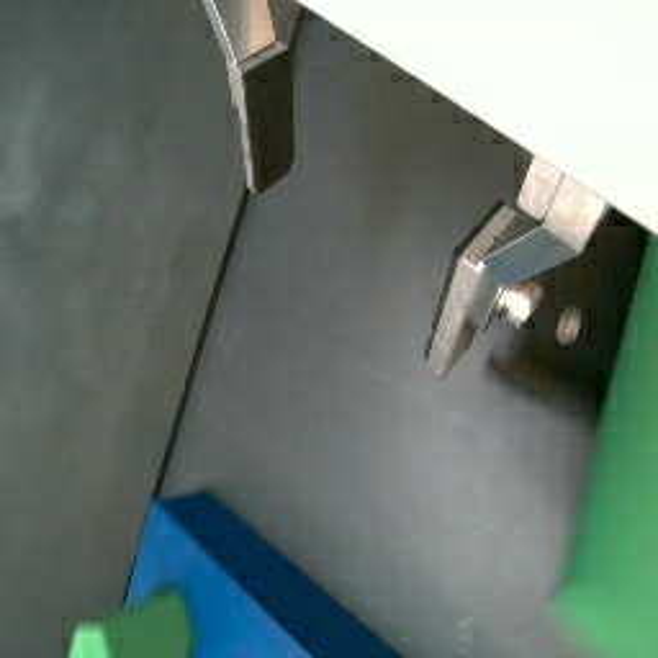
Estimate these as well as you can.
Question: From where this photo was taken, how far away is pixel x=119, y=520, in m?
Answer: Roughly 0.320 m from the viewpoint.

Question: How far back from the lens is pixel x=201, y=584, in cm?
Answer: Close to 23.8 cm.

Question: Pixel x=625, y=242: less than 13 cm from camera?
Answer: no

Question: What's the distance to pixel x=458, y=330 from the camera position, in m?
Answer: Roughly 0.121 m from the viewpoint.

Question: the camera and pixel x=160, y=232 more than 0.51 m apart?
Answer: no

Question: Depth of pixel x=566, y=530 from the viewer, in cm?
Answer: 19.7 cm.

